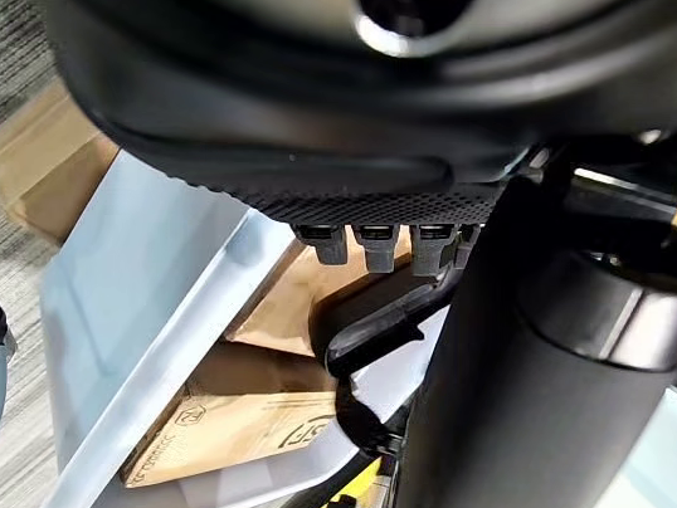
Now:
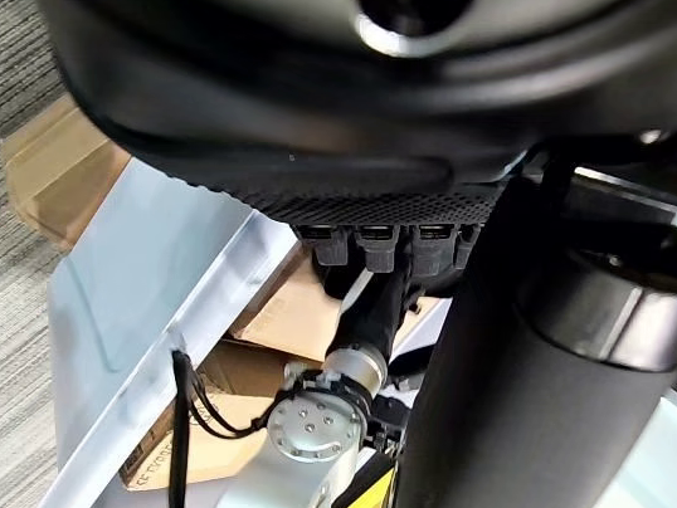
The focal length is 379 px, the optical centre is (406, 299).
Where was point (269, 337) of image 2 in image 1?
[263, 337]
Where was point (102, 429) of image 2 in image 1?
[98, 435]
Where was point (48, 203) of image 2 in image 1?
[35, 201]
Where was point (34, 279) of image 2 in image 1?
[25, 273]
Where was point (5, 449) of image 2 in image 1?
[4, 438]
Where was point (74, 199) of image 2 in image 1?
[62, 198]
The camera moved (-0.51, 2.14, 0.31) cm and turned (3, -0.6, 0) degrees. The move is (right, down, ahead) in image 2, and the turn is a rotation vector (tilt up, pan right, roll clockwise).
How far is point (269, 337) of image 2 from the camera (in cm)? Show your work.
Match in image 1: (263, 337)
Lens distortion: small
With the camera's turn undone = (263, 337) rotated by (-3, 0.6, 0) degrees = (267, 357)
Shift in y = 357 − 337 = 20 px
Pixels from centre = 357 − 299 = 58 px
Depth = (focal length × move down − pixels from centre × move ahead) / shift = (379 × 2.14 − 58 × 0.31) / 20 = (811.06 − 17.98) / 20 = 793.08 / 20 = 39.7 cm
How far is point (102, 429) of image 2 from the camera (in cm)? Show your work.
Match in image 1: (98, 435)
Lens distortion: small
With the camera's turn undone = (98, 435) rotated by (-3, 0.6, 0) degrees = (98, 457)
Shift in y = 457 − 429 = 28 px
Pixels from centre = 457 − 299 = 158 px
Depth = (focal length × move down − pixels from centre × move ahead) / shift = (379 × 2.14 − 158 × 0.31) / 28 = (811.06 − 48.98) / 28 = 762.08 / 28 = 27.2 cm
